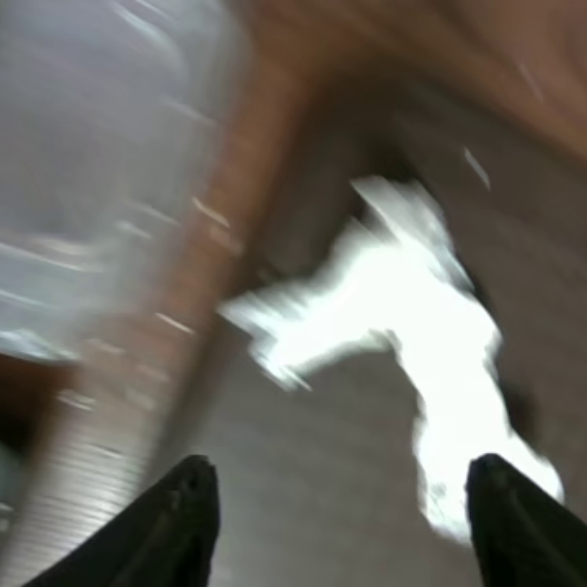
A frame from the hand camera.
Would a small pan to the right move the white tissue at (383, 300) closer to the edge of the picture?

no

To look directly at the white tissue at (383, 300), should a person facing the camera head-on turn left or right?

left

